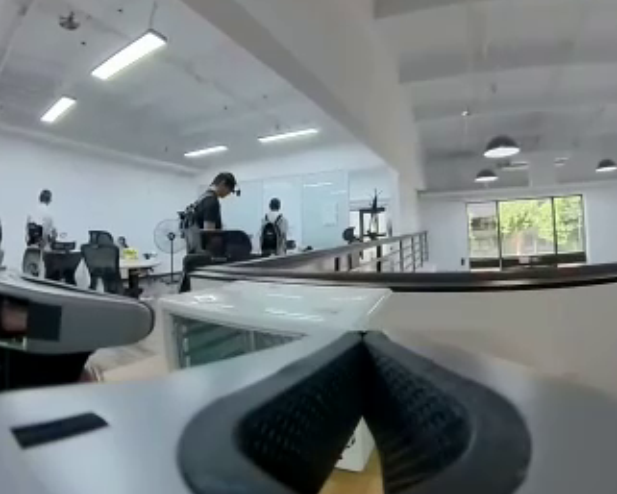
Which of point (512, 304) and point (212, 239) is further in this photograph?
point (212, 239)

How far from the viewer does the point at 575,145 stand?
13.633 ft

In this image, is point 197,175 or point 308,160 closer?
point 308,160

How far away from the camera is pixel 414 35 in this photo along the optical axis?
2.827 metres

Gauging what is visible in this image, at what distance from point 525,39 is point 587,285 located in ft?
13.096

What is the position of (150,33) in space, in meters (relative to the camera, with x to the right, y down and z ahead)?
(-1.474, -1.755, 2.023)

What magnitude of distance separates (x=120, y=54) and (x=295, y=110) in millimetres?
3113

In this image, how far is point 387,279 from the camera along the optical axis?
2.627ft

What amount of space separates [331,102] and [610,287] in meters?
2.122

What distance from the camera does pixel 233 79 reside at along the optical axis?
3.928 metres

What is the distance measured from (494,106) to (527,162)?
1596 millimetres

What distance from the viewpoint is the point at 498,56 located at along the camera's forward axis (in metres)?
2.883

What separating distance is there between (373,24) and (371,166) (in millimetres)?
2751

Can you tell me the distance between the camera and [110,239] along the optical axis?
3.024 metres

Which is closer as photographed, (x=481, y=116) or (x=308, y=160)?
(x=481, y=116)

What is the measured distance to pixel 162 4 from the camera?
2.370 m

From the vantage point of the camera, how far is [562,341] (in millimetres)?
540

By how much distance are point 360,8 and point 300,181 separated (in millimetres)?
3491

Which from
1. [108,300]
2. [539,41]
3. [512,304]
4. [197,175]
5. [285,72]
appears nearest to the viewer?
[108,300]

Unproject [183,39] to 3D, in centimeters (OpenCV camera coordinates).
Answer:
(-167.1, -245.5, 297.5)

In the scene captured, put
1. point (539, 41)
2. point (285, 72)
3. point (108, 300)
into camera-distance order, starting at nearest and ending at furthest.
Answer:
point (108, 300) → point (285, 72) → point (539, 41)

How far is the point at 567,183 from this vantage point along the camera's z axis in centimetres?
431.8

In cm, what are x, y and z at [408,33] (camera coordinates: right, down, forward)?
(116.4, -263.9, 282.0)
